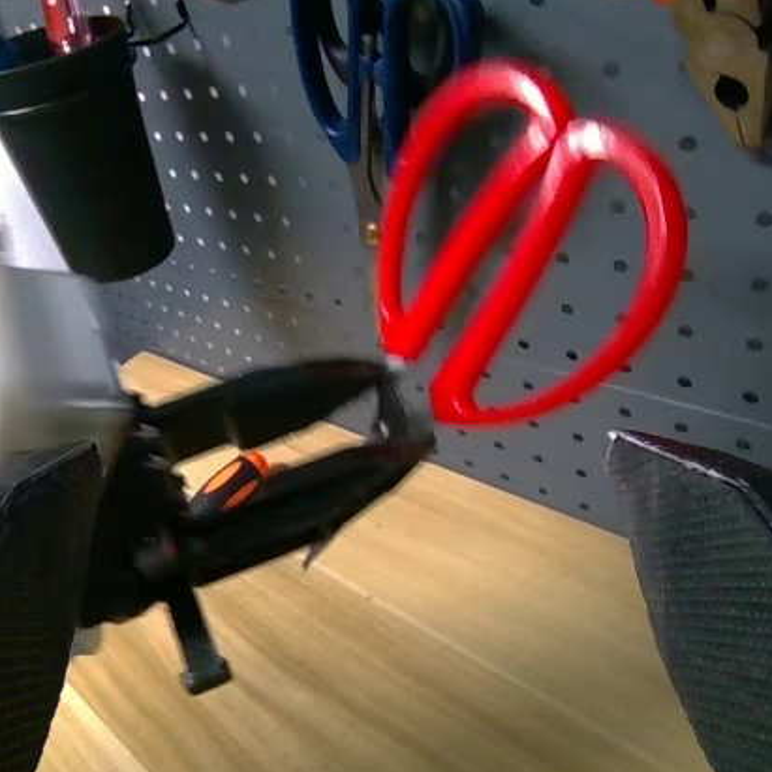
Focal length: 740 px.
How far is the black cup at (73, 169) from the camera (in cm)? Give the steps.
Physical span ≈ 13.4 cm
Endpoints: (38, 30), (101, 281)
Apparent span = √((101 - 38)² + (281 - 30)²) = 259 px
Distance from the camera = focal length · physical span / apparent span = 740 · 13.4 / 259 = 38.3 cm
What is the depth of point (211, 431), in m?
0.216
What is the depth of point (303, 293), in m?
0.455
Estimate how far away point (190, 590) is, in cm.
20.5
